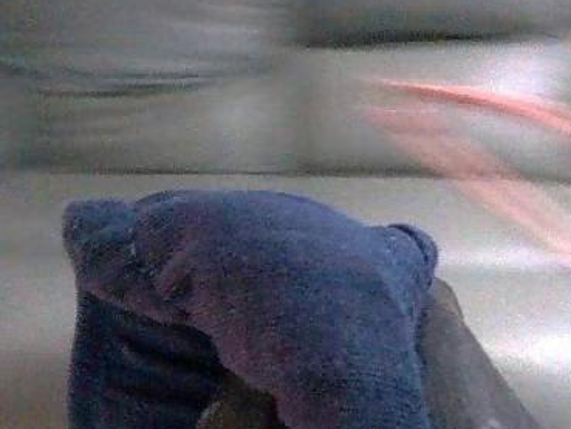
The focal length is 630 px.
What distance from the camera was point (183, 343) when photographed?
80 mm

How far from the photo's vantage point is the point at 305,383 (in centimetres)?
5.7

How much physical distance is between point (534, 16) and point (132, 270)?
0.988m

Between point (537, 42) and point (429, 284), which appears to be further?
point (537, 42)

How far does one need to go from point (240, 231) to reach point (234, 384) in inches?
0.68

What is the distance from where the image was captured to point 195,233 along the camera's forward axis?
0.237ft

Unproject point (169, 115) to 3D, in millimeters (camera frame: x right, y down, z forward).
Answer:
(-181, -153, 986)

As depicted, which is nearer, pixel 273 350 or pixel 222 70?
pixel 273 350

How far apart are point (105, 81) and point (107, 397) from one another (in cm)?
95.0

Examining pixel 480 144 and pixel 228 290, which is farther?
pixel 480 144

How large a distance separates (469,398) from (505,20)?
984 mm

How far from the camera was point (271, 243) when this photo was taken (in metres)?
0.064

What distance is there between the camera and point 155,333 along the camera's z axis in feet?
0.278

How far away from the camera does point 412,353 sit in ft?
0.200

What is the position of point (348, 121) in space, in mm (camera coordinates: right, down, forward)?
(99, -143, 977)

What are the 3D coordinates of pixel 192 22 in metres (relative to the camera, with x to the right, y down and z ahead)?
(-0.140, -0.289, 0.960)

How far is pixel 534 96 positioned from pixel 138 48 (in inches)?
23.93

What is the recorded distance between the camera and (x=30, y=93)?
1.050 meters

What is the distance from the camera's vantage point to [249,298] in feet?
0.202

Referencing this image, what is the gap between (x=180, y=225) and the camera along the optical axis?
7.6 cm
